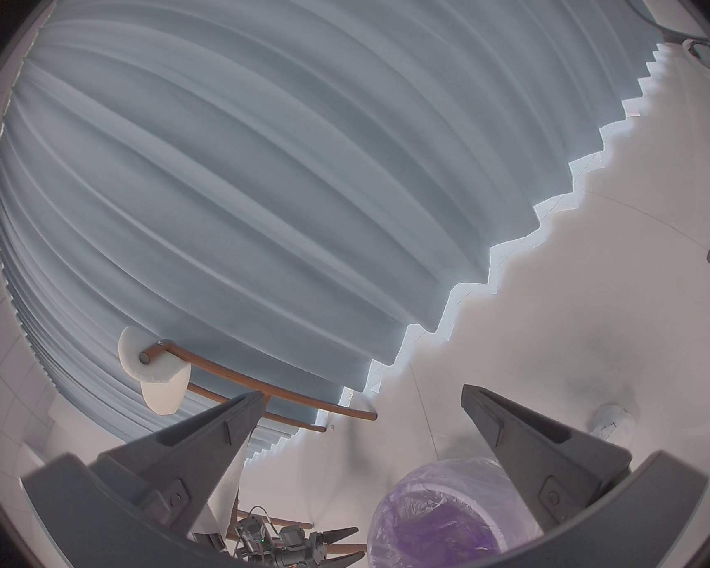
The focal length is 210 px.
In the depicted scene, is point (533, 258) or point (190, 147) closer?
point (190, 147)

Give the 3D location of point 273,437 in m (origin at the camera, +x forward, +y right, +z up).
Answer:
(1.017, -0.476, -0.866)

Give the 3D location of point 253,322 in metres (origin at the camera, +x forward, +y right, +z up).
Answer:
(0.594, -0.297, -0.110)

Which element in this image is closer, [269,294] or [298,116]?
[298,116]

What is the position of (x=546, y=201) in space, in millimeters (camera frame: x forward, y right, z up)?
(443, 527, 233)

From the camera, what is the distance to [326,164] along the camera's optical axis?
1.406 ft

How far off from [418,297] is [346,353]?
1.093ft

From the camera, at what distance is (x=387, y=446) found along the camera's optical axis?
54.9 centimetres

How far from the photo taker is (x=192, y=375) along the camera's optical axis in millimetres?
639

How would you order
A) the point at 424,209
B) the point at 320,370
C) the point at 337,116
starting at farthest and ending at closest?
the point at 320,370 > the point at 424,209 > the point at 337,116

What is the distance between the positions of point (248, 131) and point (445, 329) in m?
0.733

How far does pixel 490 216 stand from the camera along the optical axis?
488 millimetres

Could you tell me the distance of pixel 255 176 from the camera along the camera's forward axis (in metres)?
0.396

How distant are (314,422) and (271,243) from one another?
84.3 cm

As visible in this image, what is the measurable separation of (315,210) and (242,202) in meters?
0.157

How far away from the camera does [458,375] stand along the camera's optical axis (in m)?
0.500

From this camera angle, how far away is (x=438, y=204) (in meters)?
0.453

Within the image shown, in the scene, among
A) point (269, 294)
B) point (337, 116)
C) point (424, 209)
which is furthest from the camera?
point (269, 294)

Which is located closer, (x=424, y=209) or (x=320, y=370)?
(x=424, y=209)

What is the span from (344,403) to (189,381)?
0.623 metres

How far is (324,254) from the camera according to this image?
1.525ft

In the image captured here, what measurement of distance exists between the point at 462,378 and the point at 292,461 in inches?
38.41

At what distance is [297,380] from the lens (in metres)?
0.798
